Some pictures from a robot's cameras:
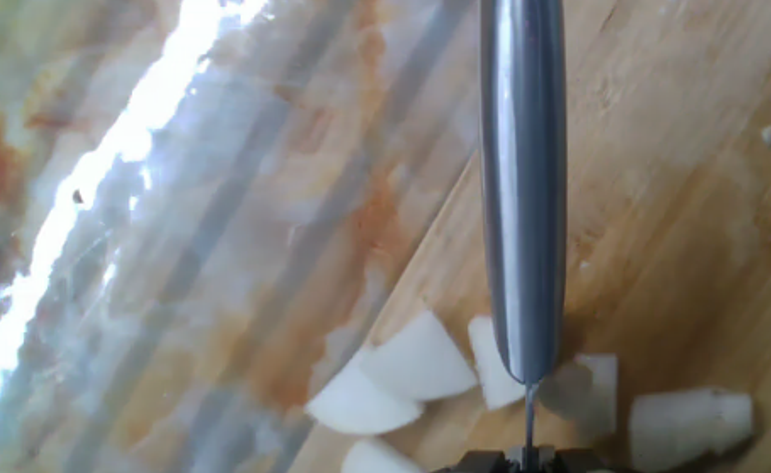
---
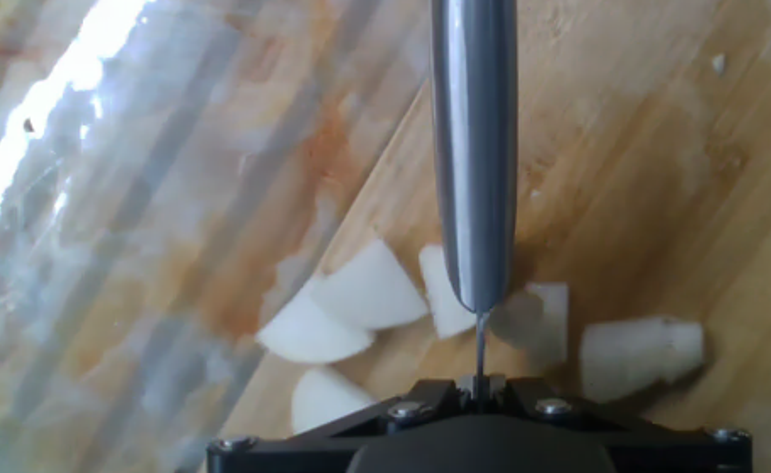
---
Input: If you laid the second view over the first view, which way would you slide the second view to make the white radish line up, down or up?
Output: down
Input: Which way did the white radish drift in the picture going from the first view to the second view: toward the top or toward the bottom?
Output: toward the top
